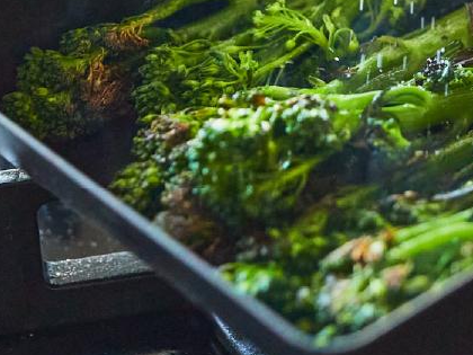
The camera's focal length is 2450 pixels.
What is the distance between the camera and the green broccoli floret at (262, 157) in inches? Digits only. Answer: 17.9
